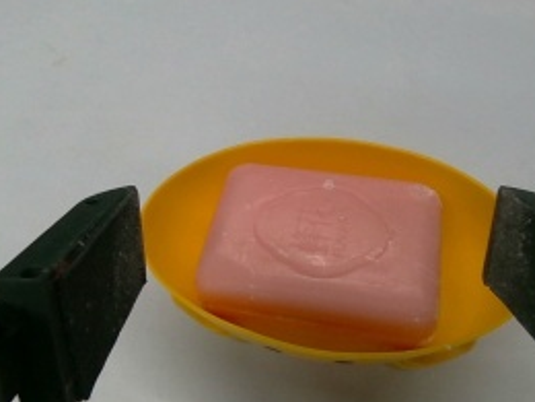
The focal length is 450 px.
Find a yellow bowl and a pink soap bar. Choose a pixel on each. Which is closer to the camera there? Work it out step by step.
Yellow bowl: pixel (182, 203), depth ≈ 16.4 cm
Pink soap bar: pixel (317, 273), depth ≈ 13.8 cm
Compare the depths: 13.8 < 16.4
Closer to the camera: pink soap bar
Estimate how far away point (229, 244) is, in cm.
14.6
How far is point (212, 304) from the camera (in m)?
0.141
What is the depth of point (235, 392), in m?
0.174
